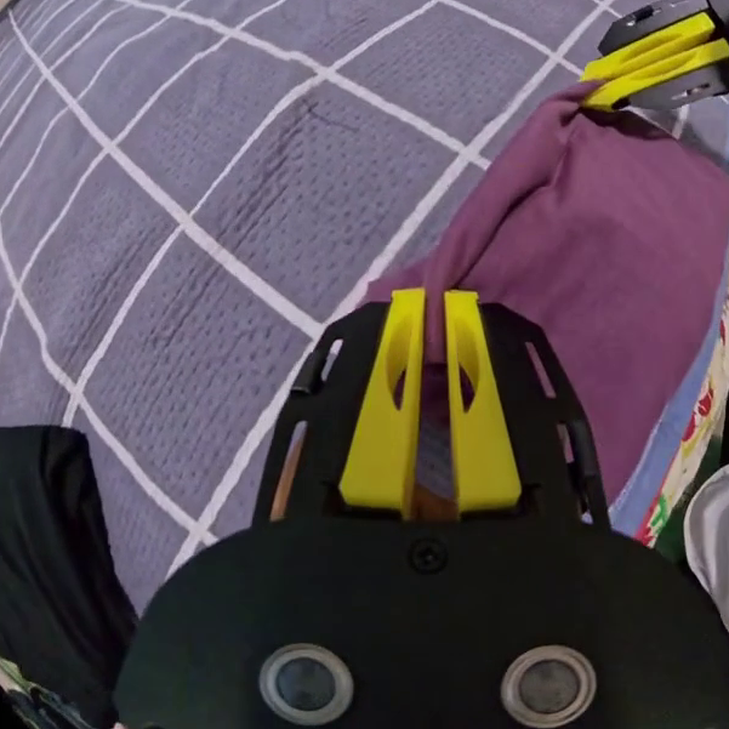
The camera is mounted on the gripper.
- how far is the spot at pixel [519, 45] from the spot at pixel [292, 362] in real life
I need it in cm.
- 38.6 centimetres
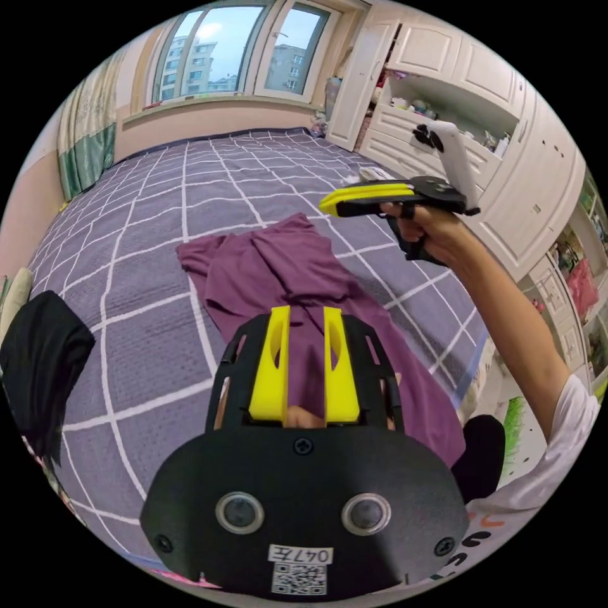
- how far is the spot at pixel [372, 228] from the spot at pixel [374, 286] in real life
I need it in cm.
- 25.2 centimetres
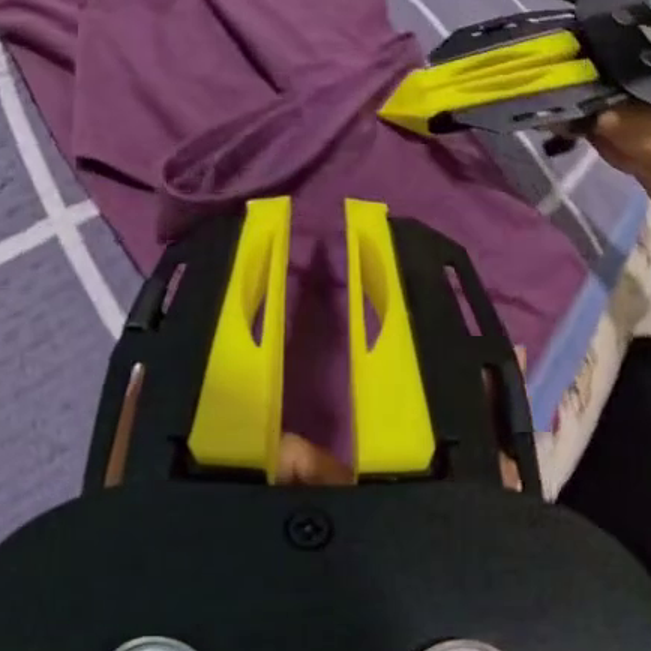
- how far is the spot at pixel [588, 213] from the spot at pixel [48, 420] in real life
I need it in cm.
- 46.3 centimetres
